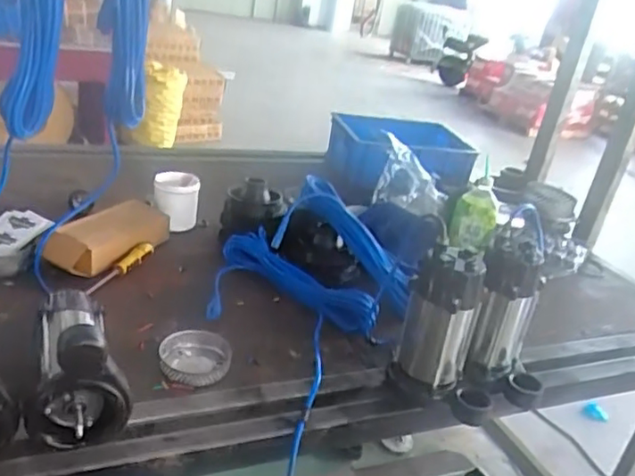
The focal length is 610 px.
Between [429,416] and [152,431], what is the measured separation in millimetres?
395

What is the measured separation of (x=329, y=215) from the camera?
1.17 metres

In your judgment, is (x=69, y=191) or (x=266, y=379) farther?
(x=69, y=191)

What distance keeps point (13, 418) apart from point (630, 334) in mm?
1094

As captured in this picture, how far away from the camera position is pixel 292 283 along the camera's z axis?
1.14m

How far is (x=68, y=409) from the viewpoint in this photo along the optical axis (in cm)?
73.4

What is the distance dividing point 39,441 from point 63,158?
0.92 m

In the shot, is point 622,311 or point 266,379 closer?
point 266,379

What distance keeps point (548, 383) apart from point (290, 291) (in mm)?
473

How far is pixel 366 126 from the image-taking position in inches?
70.50

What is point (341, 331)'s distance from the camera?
3.421 ft

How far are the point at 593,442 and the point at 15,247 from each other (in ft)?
6.34

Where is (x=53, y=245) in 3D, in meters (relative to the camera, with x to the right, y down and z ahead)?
(-0.453, 0.013, 1.050)

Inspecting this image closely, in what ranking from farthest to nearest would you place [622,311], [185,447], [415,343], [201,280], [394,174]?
[394,174], [622,311], [201,280], [415,343], [185,447]

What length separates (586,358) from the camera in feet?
3.69

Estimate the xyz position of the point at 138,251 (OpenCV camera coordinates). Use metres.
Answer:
(-0.330, 0.026, 1.131)

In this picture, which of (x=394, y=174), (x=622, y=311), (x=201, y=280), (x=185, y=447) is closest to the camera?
(x=185, y=447)

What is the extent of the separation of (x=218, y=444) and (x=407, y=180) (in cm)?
89.3

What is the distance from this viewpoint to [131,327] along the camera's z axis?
37.74 inches

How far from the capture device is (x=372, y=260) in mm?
1168

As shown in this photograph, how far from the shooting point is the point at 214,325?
3.324 ft

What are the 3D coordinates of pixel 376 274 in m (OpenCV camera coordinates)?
(0.114, 0.069, 1.173)

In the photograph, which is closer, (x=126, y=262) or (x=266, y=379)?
(x=266, y=379)
